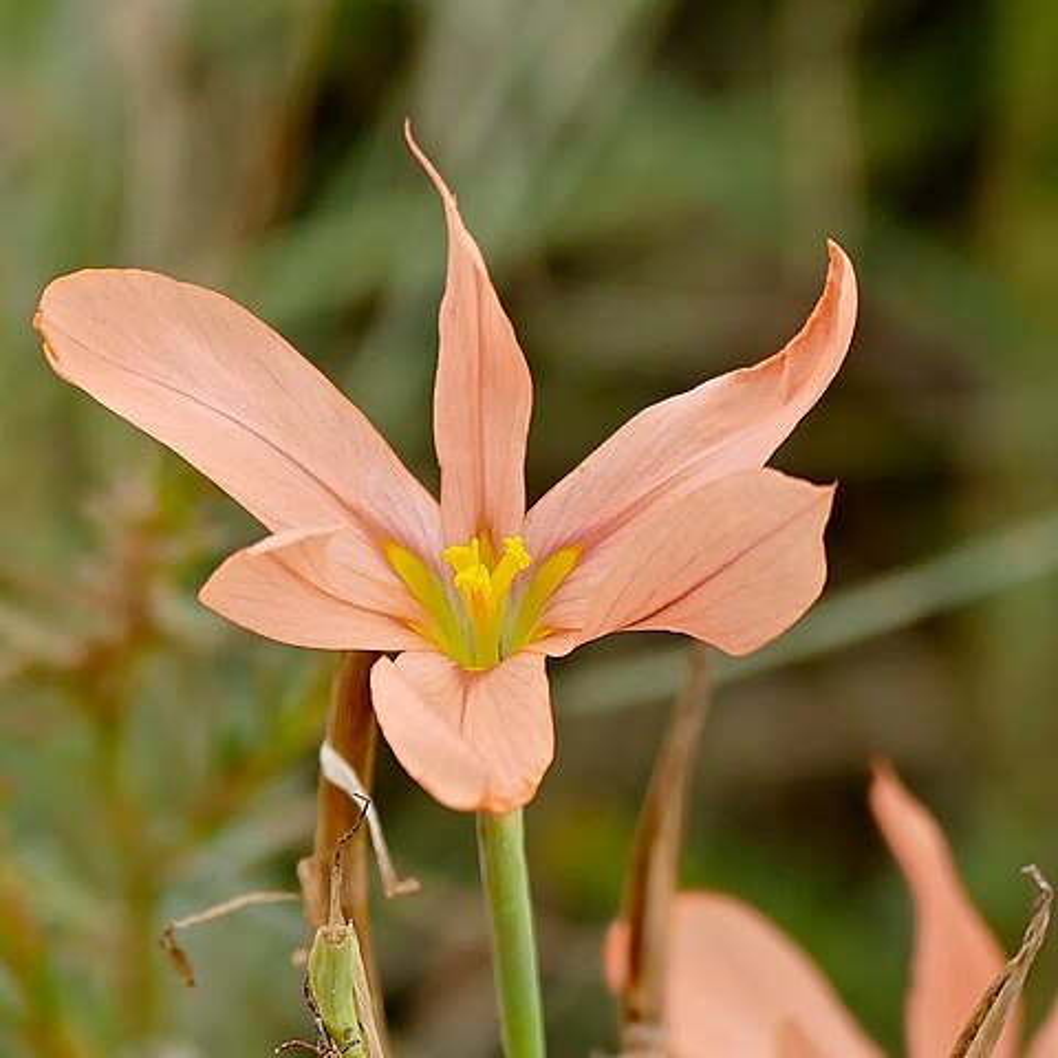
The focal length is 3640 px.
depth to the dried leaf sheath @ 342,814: 21.9 cm
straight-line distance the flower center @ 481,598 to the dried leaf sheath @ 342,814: 1.7 cm
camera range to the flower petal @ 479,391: 23.2 cm
